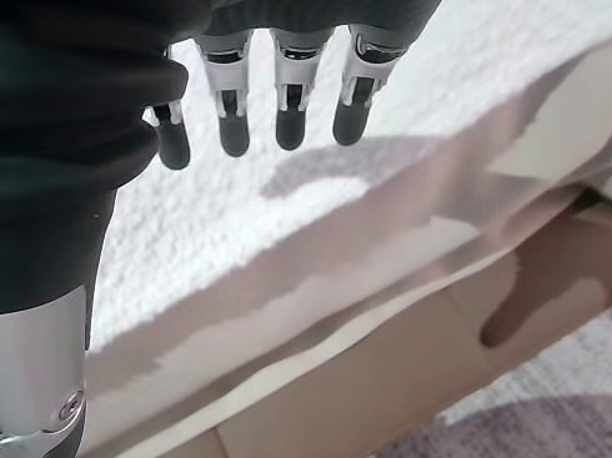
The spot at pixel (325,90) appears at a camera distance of 24.3cm.
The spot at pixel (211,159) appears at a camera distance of 22.4cm.
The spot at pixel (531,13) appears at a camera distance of 28.4cm.
